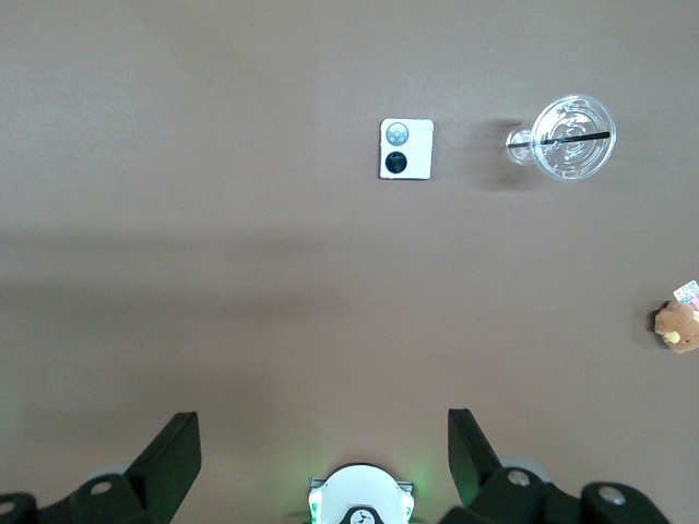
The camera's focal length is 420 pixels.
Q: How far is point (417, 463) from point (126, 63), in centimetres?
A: ~79.4 centimetres
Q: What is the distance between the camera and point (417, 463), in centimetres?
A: Estimated at 74.5 centimetres.
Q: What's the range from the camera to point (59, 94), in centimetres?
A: I'd estimate 61.8 centimetres.
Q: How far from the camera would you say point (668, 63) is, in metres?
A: It's about 0.592 metres away.
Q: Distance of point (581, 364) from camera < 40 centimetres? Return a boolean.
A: false
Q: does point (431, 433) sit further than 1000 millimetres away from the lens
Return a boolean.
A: false
